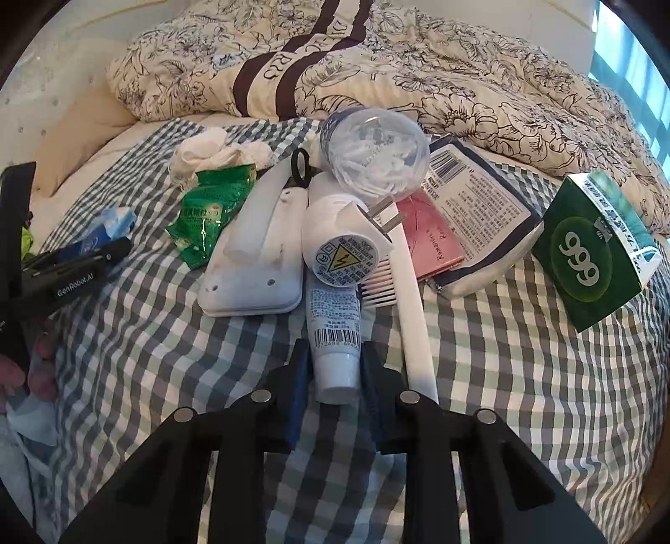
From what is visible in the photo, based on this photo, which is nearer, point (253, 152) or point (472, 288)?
point (472, 288)

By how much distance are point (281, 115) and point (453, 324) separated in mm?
377

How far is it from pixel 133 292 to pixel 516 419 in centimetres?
25.8

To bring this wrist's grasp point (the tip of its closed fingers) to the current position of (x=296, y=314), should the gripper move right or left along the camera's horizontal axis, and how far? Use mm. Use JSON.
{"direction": "left", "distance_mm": 22}

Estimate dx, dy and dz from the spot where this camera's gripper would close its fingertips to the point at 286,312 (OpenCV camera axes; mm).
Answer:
(-28, -19, 9)

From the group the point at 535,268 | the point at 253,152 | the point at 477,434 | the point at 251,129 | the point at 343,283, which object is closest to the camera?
the point at 477,434

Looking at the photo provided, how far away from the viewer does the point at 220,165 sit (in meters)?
0.189

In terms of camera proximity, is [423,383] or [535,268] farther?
[535,268]

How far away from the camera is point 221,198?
0.168 m

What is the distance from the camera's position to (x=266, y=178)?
0.180 m

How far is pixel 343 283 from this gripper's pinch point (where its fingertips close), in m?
0.036

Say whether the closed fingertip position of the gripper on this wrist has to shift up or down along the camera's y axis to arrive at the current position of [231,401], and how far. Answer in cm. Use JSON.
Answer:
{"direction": "down", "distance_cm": 2.3}

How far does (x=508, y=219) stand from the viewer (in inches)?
5.04

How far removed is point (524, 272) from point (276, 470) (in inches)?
8.13

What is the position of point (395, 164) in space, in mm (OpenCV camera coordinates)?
(38, -74, 149)

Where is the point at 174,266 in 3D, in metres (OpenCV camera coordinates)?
(-0.114, -0.010, 0.158)

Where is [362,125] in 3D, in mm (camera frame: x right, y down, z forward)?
(17, -97, 141)

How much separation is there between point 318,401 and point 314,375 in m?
0.012

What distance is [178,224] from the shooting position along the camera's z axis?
0.177 m

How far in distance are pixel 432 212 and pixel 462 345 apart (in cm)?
9.0

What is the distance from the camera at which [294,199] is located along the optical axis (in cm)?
17.7

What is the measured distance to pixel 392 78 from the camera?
0.910 ft

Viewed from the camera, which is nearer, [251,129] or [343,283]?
[343,283]

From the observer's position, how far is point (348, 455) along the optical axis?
95 mm

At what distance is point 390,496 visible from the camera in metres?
0.084

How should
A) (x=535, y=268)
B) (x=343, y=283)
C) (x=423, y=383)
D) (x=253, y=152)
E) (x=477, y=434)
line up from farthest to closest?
(x=253, y=152), (x=535, y=268), (x=343, y=283), (x=423, y=383), (x=477, y=434)
